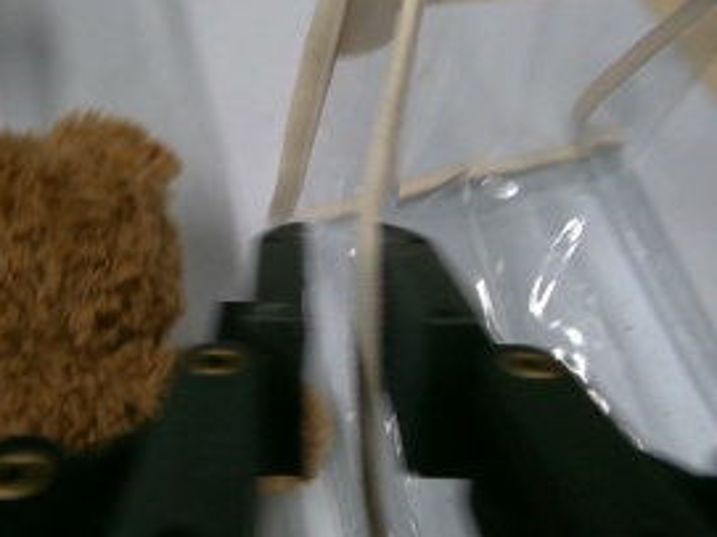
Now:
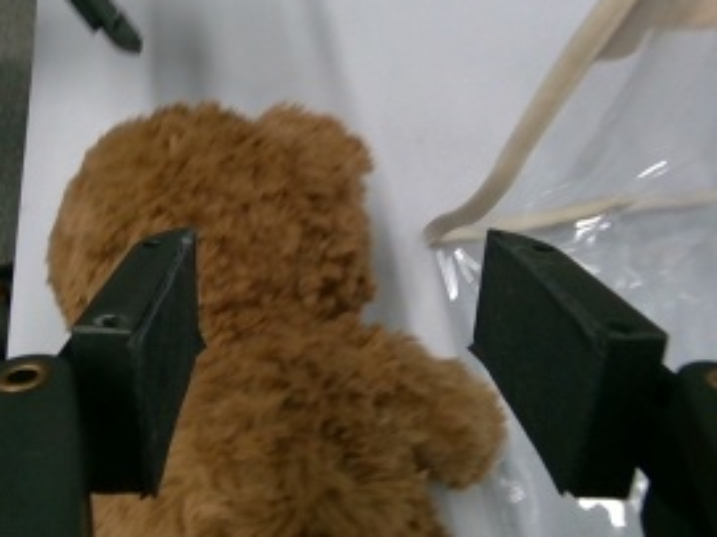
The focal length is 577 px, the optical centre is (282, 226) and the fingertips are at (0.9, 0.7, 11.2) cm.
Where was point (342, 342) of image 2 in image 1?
[117, 379]
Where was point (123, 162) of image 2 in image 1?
out of view
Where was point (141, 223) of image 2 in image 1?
out of view
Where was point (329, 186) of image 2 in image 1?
[105, 208]
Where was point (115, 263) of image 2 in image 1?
out of view
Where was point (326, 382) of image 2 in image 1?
[80, 433]
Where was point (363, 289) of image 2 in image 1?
[162, 309]
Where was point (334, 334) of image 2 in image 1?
[107, 372]
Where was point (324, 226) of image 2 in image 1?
[95, 255]
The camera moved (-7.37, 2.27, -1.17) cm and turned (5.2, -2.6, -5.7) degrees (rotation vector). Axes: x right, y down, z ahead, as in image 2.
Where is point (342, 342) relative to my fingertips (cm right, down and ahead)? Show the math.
In image 1: (117, 379)
Lens distortion: small
Without the rotation = (117, 379) rotated by (-5.2, 2.6, 5.7) degrees = (124, 418)
Disparity in x = 124 - 342 = -218 px
Pixels from centre = 124 - 282 = -158 px
Depth = (focal length * move right - pixels from centre * move ahead) / disparity = (577 * (-7.37) - (-158) * (-1.17)) / (-218) = (-4252.49 - 184.86) / (-218) = -4437.35 / (-218) = 20.4 cm
Right of the camera = (x - centre x) * depth / focal length = (342 - 282) * 20.4 / 577 = 2.1 cm
Down from the camera = (y - centre y) * depth / focal length = (342 - 226) * 20.4 / 577 = 4.1 cm
Offset = (right, down, depth) - fingertips = (2.1, 4.1, 20.4) - (0.9, 0.7, 11.2) = (1.2, 3.4, 9.2) cm
Is that point where the fingertips would close? no
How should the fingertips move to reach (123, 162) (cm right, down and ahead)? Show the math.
In image 1: out of view, so can't triangulate
Depth: about 20.5 cm
Right of the camera = (x - centre x) * depth / focal length = (123 - 282) * 20.5 / 577 = -5.6 cm
Down from the camera = (y - centre y) * depth / focal length = (162 - 226) * 20.5 / 577 = -2.3 cm
Offset = (right, down, depth) - fingertips = (-5.6, -2.3, 20.5) - (0.9, 0.7, 11.2) = (-6.5, -3.0, 9.3) cm
Is that point where the fingertips would close? no
